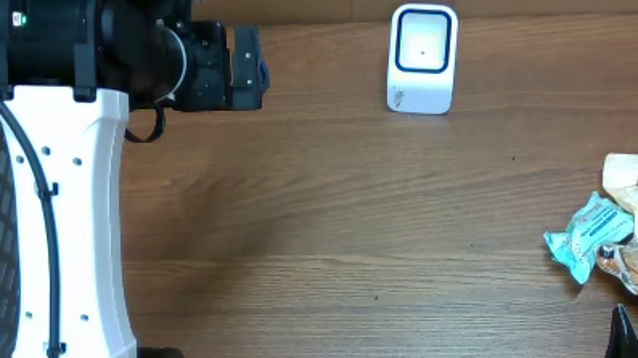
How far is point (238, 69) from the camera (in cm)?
59.7
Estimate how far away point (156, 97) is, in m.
0.559
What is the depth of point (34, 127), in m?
0.420
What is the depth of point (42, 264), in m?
0.434
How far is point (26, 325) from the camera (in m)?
0.444
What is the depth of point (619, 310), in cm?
72.4
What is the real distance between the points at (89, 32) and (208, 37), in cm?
18.1
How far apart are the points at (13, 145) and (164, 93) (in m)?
0.157
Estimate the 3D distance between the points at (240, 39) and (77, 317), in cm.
28.0
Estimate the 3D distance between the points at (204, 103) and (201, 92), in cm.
0.9
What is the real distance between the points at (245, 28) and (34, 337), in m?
0.303
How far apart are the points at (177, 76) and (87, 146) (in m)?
0.153
